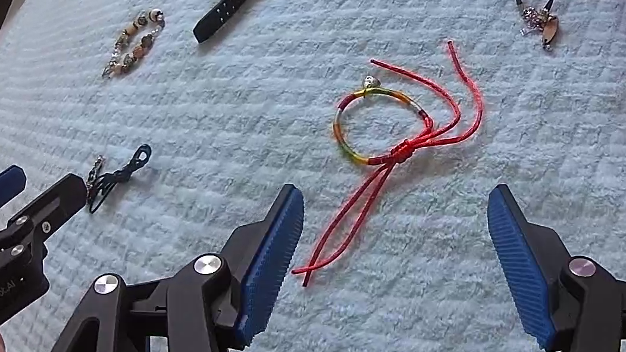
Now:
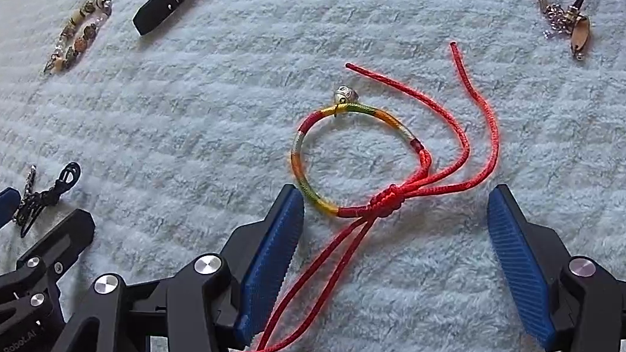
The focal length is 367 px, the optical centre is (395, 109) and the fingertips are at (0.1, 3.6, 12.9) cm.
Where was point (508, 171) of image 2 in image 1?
[490, 130]
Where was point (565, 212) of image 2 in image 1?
[533, 159]
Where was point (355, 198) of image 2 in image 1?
[380, 152]
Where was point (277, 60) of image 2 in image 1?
[318, 59]
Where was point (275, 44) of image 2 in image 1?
[315, 47]
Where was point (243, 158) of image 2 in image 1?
[296, 130]
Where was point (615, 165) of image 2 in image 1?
[574, 127]
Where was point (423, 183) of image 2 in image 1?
[428, 137]
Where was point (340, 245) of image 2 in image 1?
[369, 185]
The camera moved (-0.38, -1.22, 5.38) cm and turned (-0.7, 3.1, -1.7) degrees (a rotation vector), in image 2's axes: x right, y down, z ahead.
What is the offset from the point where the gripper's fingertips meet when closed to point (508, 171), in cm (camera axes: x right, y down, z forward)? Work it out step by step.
In image 1: (490, 130)
Lens distortion: small
Corrected for the turn = (490, 130) rotated by (0.7, -3.1, 1.7) degrees = (468, 128)
Shift in y = 128 - 171 = -43 px
Pixels from centre = 128 - 109 = 19 px
Depth = (focal length * move down - pixels from centre * move ahead) / shift = (367 * (-1.22) - 19 * 5.38) / (-43) = (-447.74 - 102.22) / (-43) = -549.96 / (-43) = 12.8 cm
Right of the camera: about 4.1 cm
Down from the camera: about 2.2 cm
Offset = (right, down, depth) - fingertips = (4.1, 2.2, 12.8) - (0.1, 3.6, 12.9) = (4.0, -1.4, -0.1) cm
Would closing now pinch that exact spot? maybe
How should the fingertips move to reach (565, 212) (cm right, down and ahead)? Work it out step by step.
In image 1: (533, 159)
Lens distortion: too large to triangulate
Depth: about 11.6 cm
Right of the camera: about 6.0 cm
Down from the camera: about 3.6 cm
Offset = (right, down, depth) - fingertips = (6.0, 3.6, 11.6) - (0.1, 3.6, 12.9) = (5.9, 0.0, -1.3) cm
Would closing now pinch that exact spot? no
